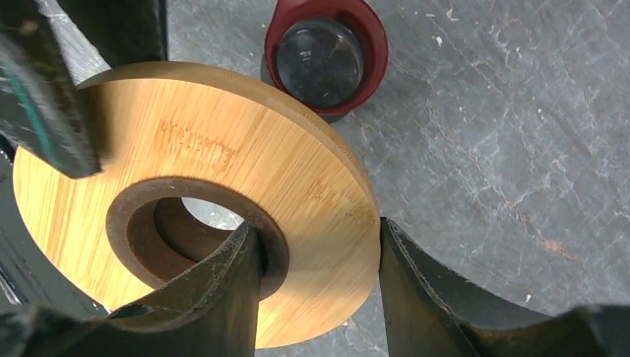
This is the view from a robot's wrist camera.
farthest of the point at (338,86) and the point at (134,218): the point at (338,86)
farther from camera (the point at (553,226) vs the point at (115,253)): the point at (553,226)
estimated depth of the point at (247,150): 11.5 cm
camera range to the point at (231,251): 11.0 cm
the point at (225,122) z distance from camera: 11.1 cm
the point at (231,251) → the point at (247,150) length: 2.7 cm
